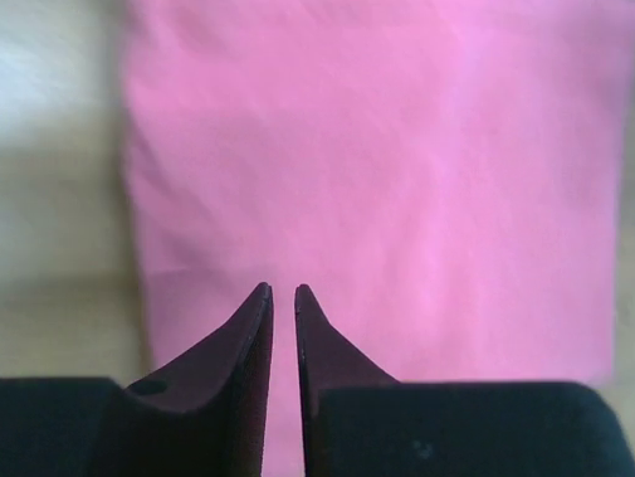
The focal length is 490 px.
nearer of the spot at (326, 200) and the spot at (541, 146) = spot at (326, 200)
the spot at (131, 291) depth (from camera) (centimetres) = 17.5
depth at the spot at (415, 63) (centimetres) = 21.0
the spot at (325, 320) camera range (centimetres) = 11.3
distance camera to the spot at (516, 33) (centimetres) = 23.1
